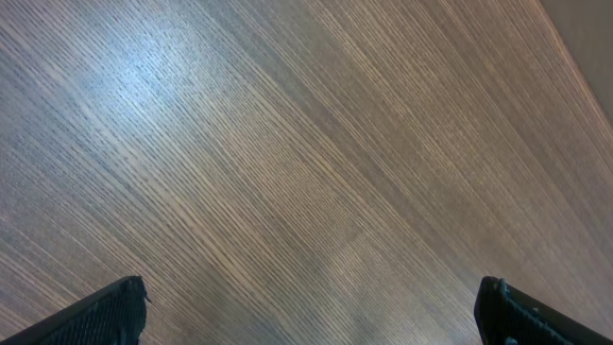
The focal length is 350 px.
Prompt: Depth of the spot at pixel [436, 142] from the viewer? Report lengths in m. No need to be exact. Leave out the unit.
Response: 0.30

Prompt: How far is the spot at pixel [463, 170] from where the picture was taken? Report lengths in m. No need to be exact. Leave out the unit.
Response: 0.31

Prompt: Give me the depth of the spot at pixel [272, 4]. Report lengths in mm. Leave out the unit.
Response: 263

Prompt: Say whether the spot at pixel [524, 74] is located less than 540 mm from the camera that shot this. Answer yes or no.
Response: yes

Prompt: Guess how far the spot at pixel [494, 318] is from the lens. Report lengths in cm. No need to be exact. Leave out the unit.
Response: 9

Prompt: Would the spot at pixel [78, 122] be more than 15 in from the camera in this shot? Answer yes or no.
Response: no

